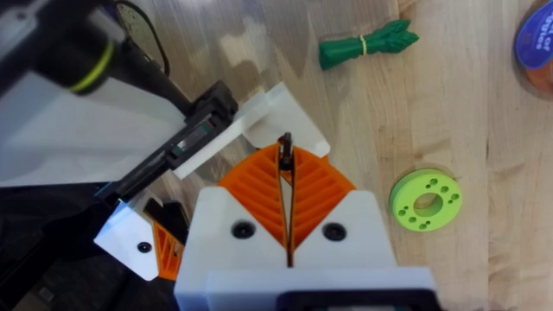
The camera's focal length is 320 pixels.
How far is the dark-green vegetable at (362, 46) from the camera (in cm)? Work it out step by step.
Actual size ≈ 9.8 cm
Endpoints: (319, 59), (412, 32)
Size in the image = √((412 − 319)² + (59 − 32)²) = 97 px
Distance = focal length × actual size / size in the image = 320 × 9.8 / 97 = 32.3 cm
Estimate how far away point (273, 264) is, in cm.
10.5
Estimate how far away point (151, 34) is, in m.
0.346
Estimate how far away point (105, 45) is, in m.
0.082
